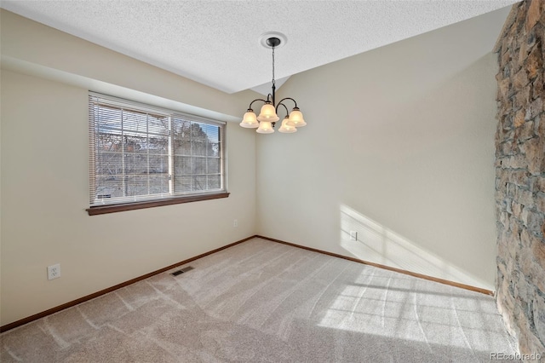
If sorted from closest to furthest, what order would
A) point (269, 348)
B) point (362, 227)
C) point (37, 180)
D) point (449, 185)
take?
point (269, 348), point (37, 180), point (449, 185), point (362, 227)

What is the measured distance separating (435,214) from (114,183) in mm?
3728

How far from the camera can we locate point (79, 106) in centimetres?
228

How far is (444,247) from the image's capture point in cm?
265

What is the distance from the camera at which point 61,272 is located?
2.18 metres

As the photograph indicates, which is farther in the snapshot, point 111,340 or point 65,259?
point 65,259

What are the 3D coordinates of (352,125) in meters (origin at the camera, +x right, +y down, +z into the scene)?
(1.13, -0.79, 3.22)

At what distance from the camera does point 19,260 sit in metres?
1.96

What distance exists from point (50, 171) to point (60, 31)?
48.7 inches

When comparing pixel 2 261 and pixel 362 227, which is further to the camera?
pixel 362 227

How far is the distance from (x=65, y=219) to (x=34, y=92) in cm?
117

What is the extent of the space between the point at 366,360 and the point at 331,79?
330 cm

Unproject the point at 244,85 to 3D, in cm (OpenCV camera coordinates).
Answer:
(-38, -131, 312)

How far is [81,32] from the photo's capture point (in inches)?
77.6

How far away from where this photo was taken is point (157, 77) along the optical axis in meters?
2.63

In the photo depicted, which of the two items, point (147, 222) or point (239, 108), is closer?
point (147, 222)

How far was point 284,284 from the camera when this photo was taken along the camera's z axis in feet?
8.71

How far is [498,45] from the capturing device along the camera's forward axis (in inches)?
85.4

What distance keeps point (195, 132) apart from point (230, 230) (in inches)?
67.4

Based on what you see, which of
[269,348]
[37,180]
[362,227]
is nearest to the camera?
[269,348]

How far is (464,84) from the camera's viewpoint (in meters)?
2.46

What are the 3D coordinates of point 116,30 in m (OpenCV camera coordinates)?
(-1.31, -1.27, 1.91)

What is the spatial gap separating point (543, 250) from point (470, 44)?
7.22 feet
